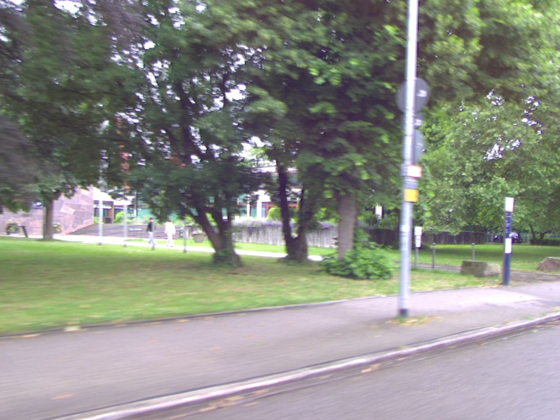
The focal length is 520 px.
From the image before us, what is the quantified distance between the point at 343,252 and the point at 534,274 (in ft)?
30.2

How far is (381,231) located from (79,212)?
39893 millimetres

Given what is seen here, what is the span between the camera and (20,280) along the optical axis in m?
11.3

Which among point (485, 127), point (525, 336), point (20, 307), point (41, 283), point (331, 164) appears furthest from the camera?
point (485, 127)

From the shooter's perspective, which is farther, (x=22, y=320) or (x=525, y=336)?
(x=525, y=336)

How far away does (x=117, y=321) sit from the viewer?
7441mm

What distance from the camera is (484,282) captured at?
15.1m

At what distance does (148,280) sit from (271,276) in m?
3.27

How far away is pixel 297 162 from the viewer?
13315 millimetres

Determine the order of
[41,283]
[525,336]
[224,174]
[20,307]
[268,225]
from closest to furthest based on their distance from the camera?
[20,307]
[525,336]
[41,283]
[224,174]
[268,225]

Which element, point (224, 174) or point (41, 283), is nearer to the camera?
point (41, 283)

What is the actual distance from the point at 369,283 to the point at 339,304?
9.59 ft

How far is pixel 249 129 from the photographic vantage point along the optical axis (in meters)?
13.0

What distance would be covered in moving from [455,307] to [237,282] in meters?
4.77

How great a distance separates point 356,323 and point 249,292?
2.69 metres

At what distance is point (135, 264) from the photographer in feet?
52.0

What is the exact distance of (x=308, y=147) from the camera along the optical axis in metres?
14.2

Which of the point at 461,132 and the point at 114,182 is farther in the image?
the point at 461,132

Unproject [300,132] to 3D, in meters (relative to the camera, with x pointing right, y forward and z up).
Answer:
(0.52, 13.96, 1.96)

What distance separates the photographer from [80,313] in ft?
24.5

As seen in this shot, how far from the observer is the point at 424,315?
9.25 metres

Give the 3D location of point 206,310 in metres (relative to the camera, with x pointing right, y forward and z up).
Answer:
(-1.22, 8.56, -1.60)

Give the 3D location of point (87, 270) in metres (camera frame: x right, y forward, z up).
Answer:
(-5.18, 13.83, -1.57)
